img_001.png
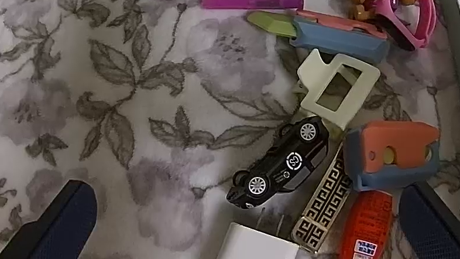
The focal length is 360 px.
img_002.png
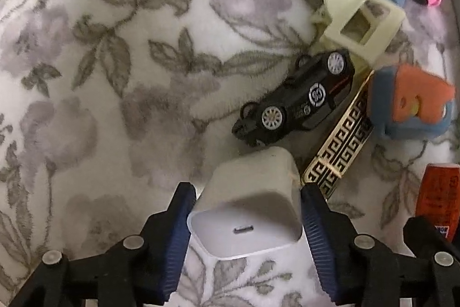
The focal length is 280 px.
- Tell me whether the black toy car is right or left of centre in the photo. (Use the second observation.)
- Right.
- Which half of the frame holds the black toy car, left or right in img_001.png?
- Right.
